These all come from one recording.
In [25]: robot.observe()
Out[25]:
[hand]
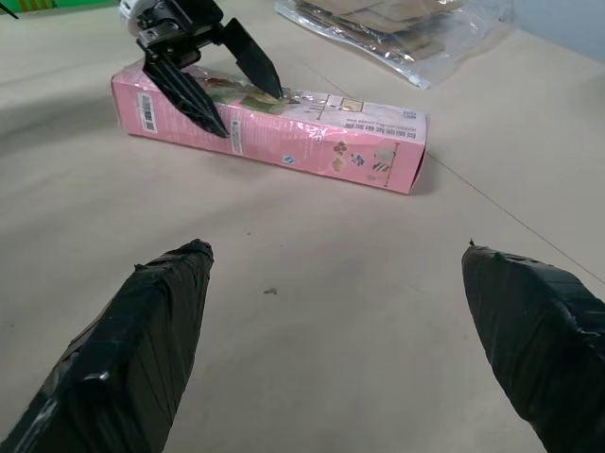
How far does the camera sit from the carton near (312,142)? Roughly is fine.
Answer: Approximately 30 cm.
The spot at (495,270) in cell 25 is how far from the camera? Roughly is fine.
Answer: Approximately 8 cm.
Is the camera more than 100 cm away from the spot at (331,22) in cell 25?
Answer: No
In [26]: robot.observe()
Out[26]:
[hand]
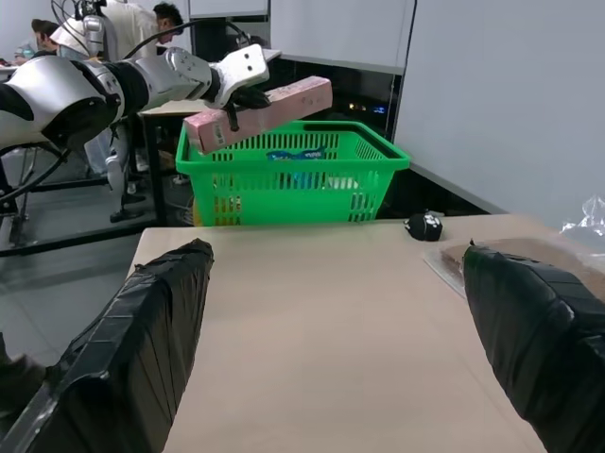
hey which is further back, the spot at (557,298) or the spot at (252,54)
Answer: Probably the spot at (252,54).
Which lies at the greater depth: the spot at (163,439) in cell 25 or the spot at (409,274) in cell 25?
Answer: It's the spot at (409,274) in cell 25.
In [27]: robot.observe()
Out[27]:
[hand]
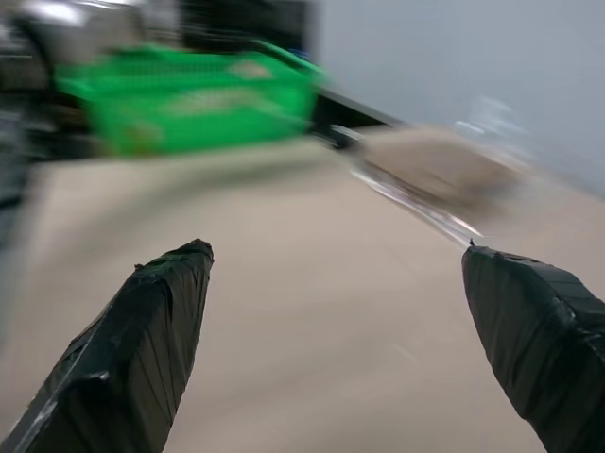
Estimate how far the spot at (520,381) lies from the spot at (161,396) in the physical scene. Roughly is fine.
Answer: It comes to 7 cm.
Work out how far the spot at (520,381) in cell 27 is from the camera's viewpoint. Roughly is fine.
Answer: Roughly 7 cm from the viewpoint.
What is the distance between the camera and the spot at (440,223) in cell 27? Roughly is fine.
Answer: 45 cm, roughly.
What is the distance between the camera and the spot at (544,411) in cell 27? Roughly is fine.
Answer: It's 7 cm away.
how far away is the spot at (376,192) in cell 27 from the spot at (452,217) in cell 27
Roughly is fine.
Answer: Somewhere around 12 cm.
